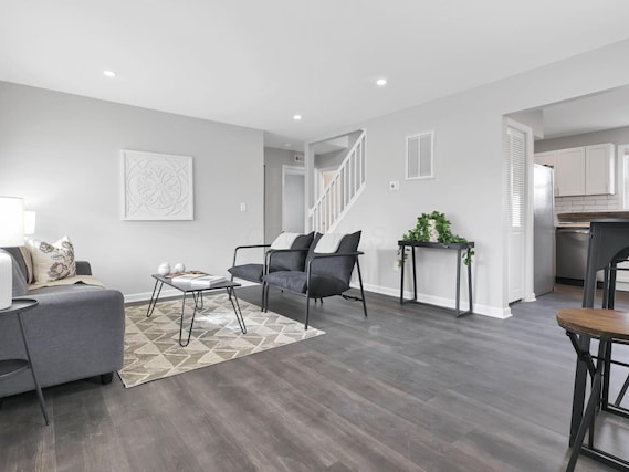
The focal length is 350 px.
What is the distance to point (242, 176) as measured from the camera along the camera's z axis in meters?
5.55

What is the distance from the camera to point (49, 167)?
3.99 metres

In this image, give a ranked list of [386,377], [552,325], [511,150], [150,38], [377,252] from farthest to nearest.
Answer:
[377,252] > [511,150] > [552,325] > [150,38] > [386,377]

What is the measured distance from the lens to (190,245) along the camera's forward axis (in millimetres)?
5010

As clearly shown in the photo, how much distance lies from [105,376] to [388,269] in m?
3.60

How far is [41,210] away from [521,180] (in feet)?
18.5

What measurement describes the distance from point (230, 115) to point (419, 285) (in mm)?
3452

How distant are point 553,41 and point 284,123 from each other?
135 inches

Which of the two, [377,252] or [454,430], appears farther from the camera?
[377,252]

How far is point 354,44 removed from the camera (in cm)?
296

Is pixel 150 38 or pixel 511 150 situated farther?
pixel 511 150

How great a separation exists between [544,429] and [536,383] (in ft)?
1.88

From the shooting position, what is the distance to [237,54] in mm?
3144

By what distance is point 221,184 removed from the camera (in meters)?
5.33

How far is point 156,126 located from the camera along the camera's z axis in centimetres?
473

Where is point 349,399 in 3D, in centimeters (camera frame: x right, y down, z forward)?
(20, 93, 201)

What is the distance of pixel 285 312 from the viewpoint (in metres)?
3.92

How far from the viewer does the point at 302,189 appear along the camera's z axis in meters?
8.02

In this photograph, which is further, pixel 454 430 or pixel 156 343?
pixel 156 343

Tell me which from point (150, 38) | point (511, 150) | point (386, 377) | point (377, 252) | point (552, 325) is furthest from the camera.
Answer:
point (377, 252)

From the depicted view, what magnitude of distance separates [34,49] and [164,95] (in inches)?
50.7

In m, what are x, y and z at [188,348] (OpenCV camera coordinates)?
(-1.00, 0.89, 2.80)

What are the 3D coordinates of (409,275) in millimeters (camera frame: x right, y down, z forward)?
(1253, 526, 4666)
